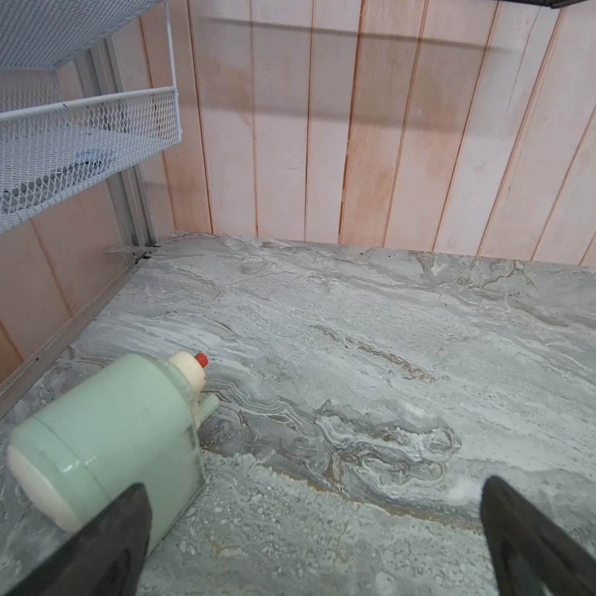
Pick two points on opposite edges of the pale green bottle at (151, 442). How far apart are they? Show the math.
Real span ≈ 10.8 cm
Edges: (45, 513), (217, 399)
Apparent span = √((217 − 45)² + (513 − 399)²) = 206 px
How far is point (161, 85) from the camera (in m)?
0.405
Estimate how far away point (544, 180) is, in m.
0.431
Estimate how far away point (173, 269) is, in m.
0.405
